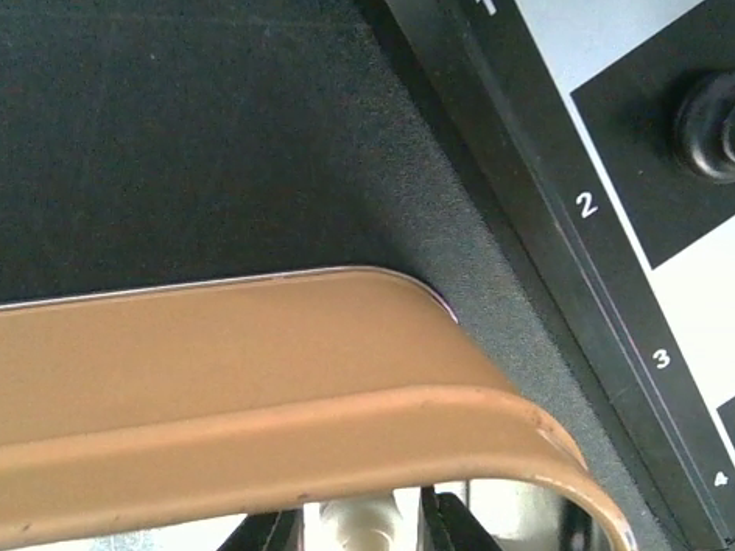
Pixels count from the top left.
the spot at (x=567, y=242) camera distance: 9.2 centimetres
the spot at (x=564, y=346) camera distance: 10.9 centimetres
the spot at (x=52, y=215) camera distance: 9.2 centimetres
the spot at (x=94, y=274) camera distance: 9.6 centimetres
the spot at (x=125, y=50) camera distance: 8.8 centimetres
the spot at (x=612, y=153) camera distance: 8.9 centimetres
